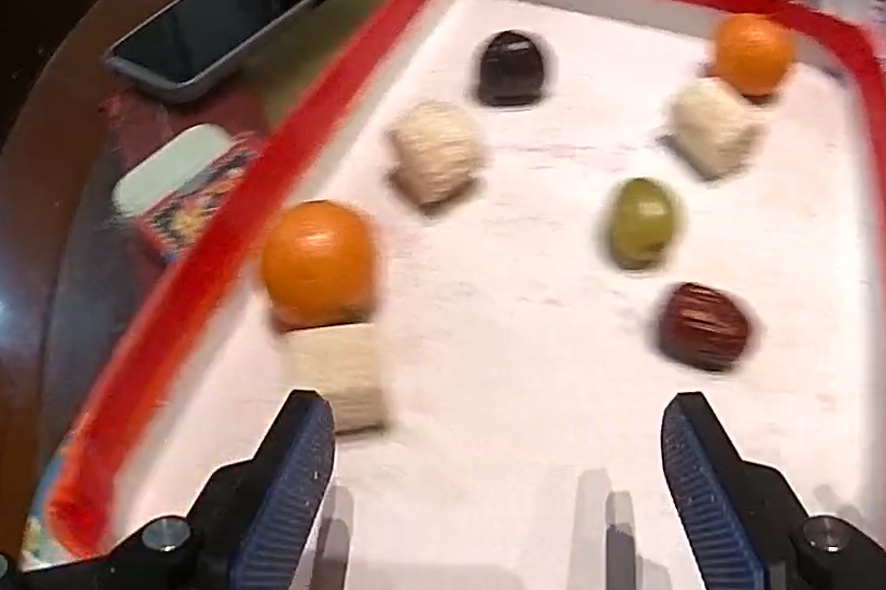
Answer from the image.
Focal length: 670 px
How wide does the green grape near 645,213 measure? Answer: Probably around 21 mm.
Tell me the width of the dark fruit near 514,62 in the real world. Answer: It's about 25 mm across.
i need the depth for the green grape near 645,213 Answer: 194 mm or so.
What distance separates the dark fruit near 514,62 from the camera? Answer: Estimated at 242 mm.
